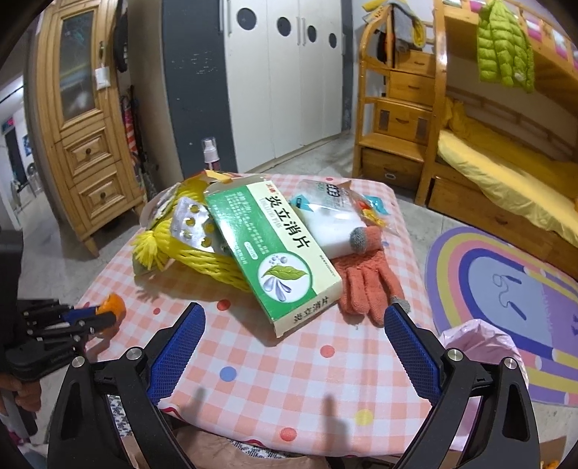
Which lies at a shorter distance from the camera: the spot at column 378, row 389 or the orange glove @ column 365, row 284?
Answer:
The spot at column 378, row 389.
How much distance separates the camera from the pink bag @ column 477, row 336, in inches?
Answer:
12.0 in.
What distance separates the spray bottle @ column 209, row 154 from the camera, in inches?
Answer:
18.7 in.
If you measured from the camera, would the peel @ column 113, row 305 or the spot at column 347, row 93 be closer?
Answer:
The peel @ column 113, row 305.
